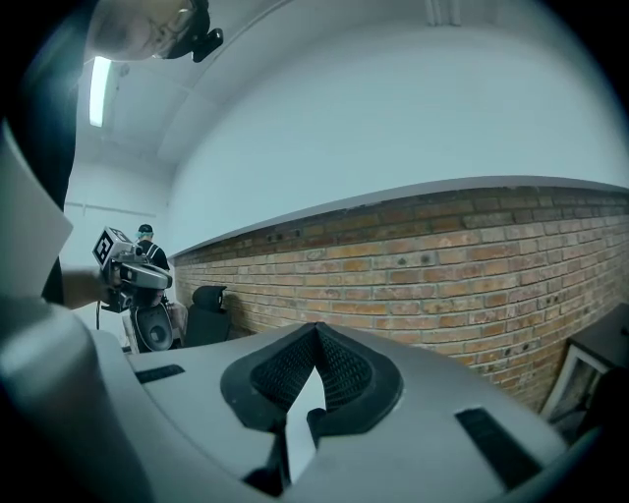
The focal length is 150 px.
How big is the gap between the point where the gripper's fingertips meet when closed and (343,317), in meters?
0.553

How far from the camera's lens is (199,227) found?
3.371 ft

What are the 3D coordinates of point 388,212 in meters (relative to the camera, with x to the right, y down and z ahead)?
(0.277, -0.150, 0.534)

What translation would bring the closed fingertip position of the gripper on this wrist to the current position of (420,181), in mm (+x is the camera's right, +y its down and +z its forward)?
(310, -260, 256)

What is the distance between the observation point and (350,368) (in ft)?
0.209

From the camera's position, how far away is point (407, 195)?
0.452 metres

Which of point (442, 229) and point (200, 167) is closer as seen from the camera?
point (442, 229)

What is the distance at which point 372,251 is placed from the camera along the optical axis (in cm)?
55.8

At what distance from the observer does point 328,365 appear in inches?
3.12

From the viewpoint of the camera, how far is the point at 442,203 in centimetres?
43.7

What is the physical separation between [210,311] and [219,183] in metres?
0.884

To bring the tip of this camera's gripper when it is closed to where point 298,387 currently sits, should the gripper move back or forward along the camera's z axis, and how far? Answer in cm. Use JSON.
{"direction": "back", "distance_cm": 3.2}

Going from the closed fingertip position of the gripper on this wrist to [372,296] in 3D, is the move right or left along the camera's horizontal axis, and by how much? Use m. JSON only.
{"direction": "right", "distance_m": 0.225}

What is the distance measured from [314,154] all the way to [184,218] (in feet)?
5.308

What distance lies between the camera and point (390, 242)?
528mm

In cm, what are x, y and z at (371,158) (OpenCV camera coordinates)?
(18.2, -30.9, 43.1)

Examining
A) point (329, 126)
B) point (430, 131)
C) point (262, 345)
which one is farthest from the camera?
point (329, 126)

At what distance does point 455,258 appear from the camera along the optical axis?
16.25 inches

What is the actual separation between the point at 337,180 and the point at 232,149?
2.991 ft

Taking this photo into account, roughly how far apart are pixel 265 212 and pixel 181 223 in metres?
1.499

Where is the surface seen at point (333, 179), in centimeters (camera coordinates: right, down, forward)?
(5.8, -25.6, 49.5)

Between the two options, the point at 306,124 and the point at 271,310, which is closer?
the point at 306,124

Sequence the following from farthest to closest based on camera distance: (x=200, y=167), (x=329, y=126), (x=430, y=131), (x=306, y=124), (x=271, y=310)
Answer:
1. (x=200, y=167)
2. (x=271, y=310)
3. (x=306, y=124)
4. (x=329, y=126)
5. (x=430, y=131)

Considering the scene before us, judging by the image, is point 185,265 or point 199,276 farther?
point 185,265

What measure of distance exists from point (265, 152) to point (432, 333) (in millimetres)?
1112

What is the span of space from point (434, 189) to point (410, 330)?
0.512 meters

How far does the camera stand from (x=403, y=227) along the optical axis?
507mm
